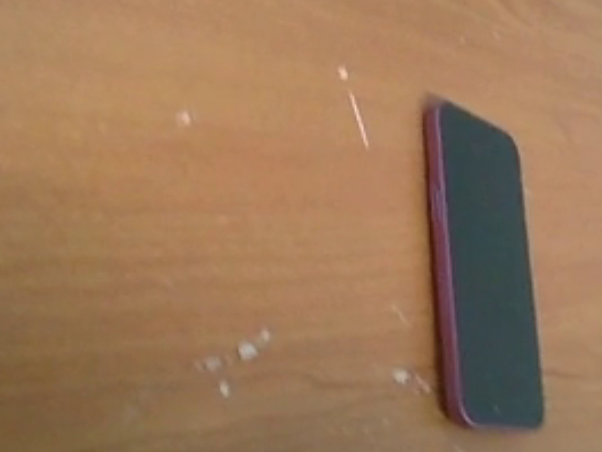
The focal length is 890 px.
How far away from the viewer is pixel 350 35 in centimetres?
37.6

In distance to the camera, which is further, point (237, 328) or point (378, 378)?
point (378, 378)

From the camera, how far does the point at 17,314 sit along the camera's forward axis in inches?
9.38

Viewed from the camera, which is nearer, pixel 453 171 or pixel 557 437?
pixel 453 171

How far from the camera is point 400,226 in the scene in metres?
0.372

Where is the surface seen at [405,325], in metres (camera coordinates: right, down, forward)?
(0.043, 0.041, 0.360)

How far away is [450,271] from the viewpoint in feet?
1.240

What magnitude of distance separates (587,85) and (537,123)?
81mm

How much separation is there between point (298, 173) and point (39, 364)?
0.129 m

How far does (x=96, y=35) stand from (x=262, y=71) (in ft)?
0.234

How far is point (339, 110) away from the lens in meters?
0.360

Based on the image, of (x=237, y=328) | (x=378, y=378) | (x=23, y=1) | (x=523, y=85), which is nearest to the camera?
(x=23, y=1)

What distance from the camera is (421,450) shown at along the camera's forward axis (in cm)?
35.0

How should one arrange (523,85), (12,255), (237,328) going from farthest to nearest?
(523,85)
(237,328)
(12,255)

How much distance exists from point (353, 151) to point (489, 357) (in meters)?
0.109

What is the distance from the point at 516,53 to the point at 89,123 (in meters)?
0.286

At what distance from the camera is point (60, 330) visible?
0.808 feet

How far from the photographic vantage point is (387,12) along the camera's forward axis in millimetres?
400

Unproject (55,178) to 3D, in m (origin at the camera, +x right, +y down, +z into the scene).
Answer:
(-0.070, -0.013, 0.257)

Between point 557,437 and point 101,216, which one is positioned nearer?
point 101,216

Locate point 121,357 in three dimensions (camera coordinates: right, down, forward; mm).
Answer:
(-52, 39, 259)

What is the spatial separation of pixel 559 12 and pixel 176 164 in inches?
12.99

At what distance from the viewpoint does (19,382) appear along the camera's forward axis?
0.234 meters
